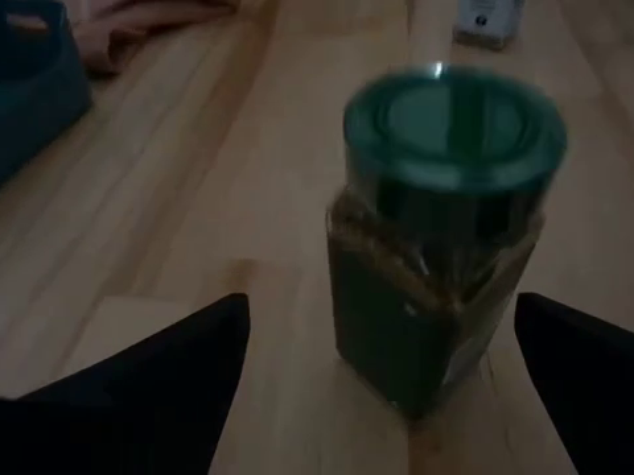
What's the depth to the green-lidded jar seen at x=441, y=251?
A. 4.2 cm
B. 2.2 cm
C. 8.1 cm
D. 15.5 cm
C

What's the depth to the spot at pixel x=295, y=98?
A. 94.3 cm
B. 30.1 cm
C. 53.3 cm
B

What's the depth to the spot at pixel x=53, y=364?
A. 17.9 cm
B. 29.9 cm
A

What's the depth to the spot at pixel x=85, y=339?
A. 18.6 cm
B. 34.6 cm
A

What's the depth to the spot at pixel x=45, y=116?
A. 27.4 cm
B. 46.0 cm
A

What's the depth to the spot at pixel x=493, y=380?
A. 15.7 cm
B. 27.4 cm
A

